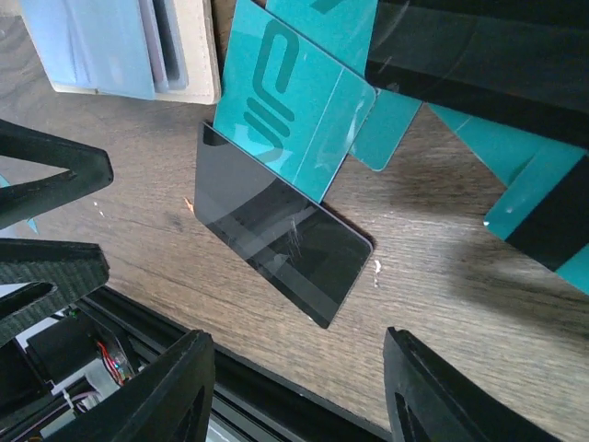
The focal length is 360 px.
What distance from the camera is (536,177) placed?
77 mm

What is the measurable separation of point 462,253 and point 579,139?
39 mm

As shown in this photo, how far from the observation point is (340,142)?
0.106 meters

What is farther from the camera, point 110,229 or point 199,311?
point 110,229

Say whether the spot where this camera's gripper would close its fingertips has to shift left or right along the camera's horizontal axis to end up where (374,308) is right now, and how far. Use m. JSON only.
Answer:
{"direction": "right", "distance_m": 0.027}

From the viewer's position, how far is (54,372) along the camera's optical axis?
0.389 meters

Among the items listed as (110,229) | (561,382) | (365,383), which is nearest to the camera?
(561,382)

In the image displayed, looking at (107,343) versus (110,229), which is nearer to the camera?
(110,229)

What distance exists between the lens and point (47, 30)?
18.7 centimetres

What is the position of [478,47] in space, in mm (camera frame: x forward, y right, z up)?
(74, 38, 36)

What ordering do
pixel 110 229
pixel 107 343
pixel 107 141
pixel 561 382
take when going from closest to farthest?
pixel 561 382 → pixel 107 141 → pixel 110 229 → pixel 107 343

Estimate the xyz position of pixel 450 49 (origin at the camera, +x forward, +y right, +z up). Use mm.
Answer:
(77, 34, 37)

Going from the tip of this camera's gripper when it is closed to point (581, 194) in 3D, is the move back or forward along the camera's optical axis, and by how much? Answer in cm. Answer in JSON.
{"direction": "back", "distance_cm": 2.2}

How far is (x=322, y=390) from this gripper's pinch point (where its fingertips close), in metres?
0.092

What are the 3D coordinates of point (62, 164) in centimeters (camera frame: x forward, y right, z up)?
(14.0, -9.1, 2.2)

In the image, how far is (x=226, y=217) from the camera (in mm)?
162

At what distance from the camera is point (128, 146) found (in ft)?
0.646

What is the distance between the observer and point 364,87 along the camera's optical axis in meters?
0.094

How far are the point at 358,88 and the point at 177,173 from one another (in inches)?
4.32

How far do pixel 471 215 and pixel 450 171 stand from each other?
12 mm

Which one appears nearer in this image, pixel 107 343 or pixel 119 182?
pixel 119 182

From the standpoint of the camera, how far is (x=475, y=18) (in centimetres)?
7.2

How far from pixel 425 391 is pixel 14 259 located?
0.111 meters

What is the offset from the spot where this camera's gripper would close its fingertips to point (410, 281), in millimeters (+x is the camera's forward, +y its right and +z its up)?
(17, 35, 16)

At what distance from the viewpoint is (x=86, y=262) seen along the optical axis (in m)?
0.112

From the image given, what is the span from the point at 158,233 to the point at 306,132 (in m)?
0.141

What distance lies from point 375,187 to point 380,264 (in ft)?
0.088
